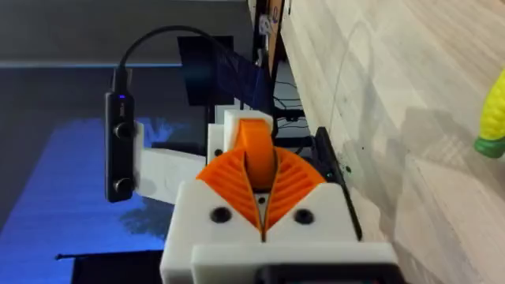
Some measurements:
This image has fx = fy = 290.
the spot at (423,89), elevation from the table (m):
0.000
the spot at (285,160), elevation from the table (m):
0.157
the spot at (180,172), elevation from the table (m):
0.225
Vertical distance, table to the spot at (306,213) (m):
0.158
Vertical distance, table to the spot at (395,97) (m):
0.000
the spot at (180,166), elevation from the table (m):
0.225
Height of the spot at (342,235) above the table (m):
0.150
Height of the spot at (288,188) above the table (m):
0.160
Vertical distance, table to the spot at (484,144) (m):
0.029
